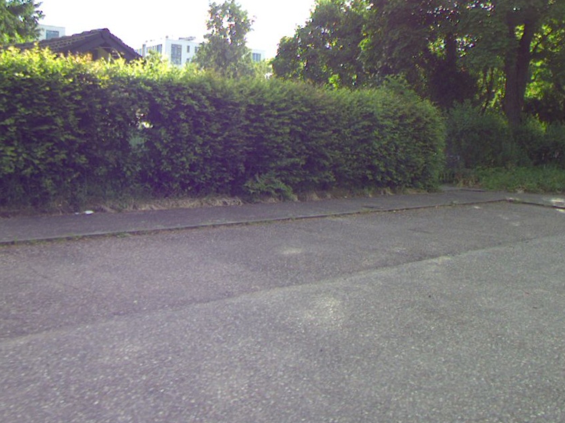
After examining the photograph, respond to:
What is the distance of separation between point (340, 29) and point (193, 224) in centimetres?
2116

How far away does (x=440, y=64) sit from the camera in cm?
2443

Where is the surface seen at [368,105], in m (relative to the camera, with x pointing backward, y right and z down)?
(-14.82, 1.81, -2.22)

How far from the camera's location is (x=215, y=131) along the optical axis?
37.1 ft

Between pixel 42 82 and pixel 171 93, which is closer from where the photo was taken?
pixel 42 82

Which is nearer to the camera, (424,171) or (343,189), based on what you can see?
(343,189)

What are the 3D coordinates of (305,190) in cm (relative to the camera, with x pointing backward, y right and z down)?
(-1353, 41, -41)

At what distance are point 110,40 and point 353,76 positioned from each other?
55.7ft

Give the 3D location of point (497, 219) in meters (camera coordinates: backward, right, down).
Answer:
(-13.84, 4.03, 0.11)

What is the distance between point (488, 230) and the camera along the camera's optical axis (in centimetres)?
1131

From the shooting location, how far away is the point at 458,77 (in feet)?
79.1

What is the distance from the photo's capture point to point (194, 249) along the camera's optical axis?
761 centimetres

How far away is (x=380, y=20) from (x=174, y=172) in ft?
43.1

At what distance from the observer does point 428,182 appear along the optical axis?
17.2m

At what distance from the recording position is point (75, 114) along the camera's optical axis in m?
9.35

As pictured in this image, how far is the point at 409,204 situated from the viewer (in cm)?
1354

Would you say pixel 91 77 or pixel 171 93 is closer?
pixel 91 77

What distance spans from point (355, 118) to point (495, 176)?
22.1 ft

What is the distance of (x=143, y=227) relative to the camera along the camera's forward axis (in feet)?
27.6

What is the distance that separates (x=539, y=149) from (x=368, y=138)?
8.95m

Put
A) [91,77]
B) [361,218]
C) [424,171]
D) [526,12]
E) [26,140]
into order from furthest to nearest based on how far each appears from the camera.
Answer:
[526,12], [424,171], [361,218], [91,77], [26,140]

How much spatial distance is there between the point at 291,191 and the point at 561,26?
1266cm

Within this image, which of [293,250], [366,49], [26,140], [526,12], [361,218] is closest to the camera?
[293,250]
